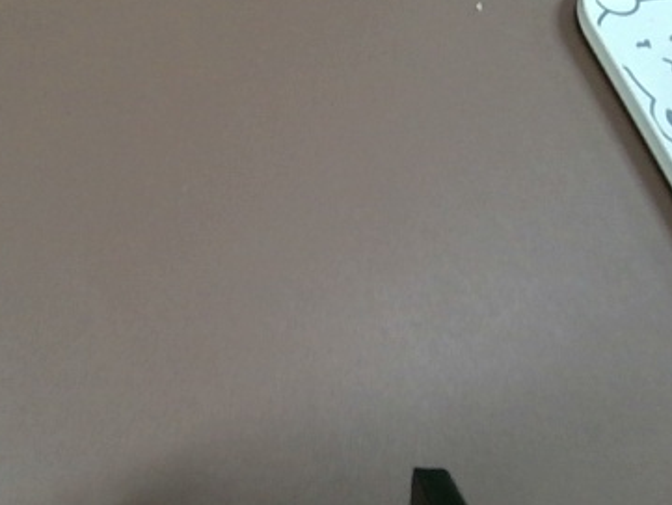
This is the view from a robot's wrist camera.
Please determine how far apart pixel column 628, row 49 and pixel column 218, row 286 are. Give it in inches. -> About 11.1 inches
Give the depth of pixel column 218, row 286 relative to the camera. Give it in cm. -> About 28.8 centimeters
